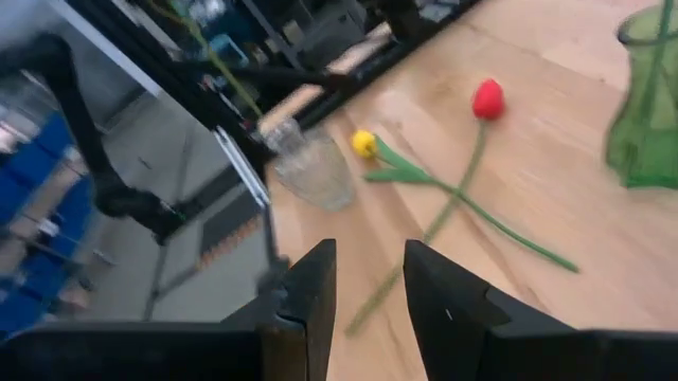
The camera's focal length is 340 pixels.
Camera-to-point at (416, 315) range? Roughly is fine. 0.09 metres.
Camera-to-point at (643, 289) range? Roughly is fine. 0.23 metres.
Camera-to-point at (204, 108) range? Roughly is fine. 0.56 metres.
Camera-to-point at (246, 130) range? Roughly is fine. 0.61 metres.
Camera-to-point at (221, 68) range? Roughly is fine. 0.53 metres.
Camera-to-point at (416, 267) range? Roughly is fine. 0.09 metres.
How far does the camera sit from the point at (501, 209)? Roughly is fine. 0.32 metres.
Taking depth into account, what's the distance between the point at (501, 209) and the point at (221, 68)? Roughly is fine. 0.45 metres.
